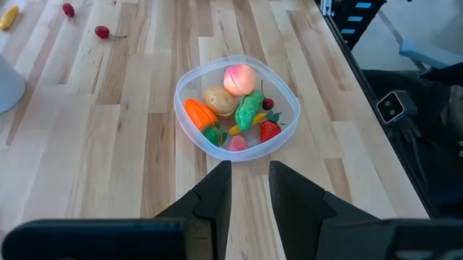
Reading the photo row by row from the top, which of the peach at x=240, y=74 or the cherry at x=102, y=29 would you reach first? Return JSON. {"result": "the cherry"}
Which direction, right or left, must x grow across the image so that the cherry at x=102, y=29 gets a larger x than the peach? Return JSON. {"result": "left"}
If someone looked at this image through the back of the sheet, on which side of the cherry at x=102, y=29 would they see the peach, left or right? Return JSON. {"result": "left"}
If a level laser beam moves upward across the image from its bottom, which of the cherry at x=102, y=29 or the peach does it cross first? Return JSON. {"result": "the peach"}
